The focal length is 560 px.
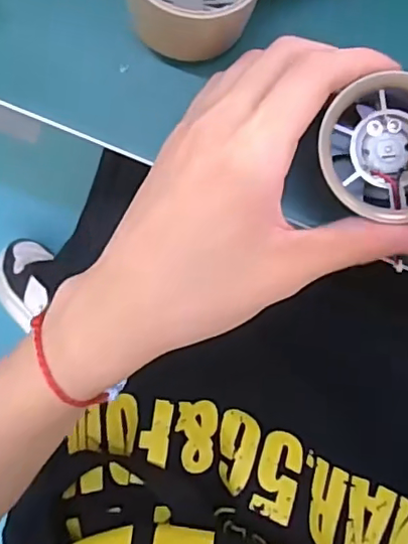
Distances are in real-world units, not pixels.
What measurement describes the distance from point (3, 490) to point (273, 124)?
0.762 feet

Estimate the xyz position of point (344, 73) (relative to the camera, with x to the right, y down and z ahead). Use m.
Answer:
(0.052, -0.075, 0.196)

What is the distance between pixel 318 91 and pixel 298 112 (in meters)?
0.012

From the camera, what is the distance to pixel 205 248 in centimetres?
20.4

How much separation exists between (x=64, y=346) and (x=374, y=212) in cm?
12.9

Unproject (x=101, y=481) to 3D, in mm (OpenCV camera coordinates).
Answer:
(-59, 120, 373)

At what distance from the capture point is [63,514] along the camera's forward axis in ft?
1.225

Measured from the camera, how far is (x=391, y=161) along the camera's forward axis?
0.698ft

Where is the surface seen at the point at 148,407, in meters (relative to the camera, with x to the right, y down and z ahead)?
(-0.032, 0.080, 0.374)

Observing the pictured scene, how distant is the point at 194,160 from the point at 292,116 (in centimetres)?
4.0

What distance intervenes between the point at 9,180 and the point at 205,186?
3.382ft

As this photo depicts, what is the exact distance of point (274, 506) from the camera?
339mm

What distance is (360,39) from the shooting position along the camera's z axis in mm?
245

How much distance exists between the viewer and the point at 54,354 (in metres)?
0.232

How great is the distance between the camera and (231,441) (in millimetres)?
352

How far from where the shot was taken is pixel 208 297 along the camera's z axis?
8.45 inches

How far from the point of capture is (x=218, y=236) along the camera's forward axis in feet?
0.663
